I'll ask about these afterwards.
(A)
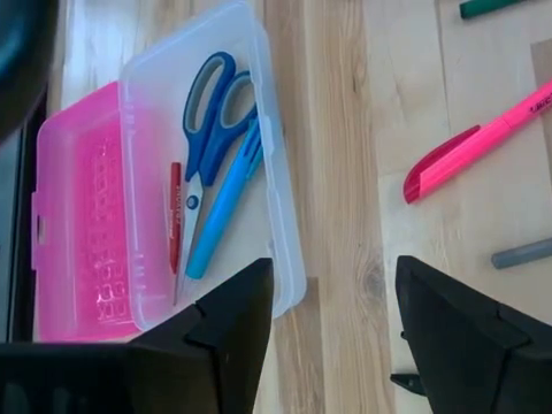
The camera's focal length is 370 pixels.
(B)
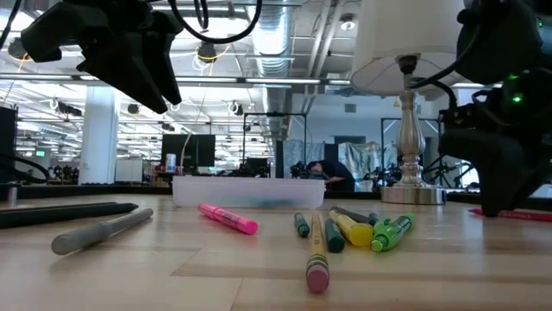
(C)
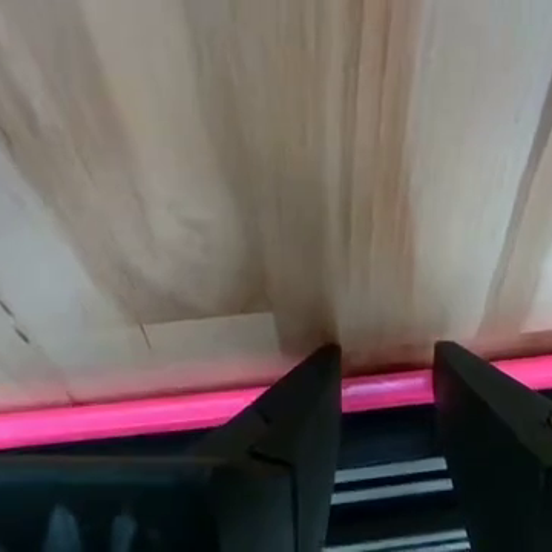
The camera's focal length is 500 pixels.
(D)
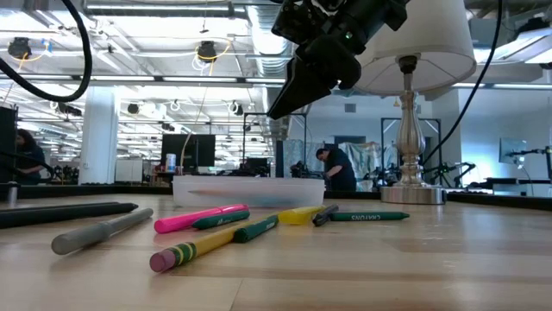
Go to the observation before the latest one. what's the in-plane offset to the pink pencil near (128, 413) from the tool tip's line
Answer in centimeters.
left by 6 and down by 1
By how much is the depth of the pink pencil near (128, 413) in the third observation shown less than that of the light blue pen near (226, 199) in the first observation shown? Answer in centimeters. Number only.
15
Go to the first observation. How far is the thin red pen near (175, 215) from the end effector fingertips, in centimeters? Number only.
22
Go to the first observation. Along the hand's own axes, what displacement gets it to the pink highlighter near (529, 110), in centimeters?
right by 10, up by 4 and forward by 9
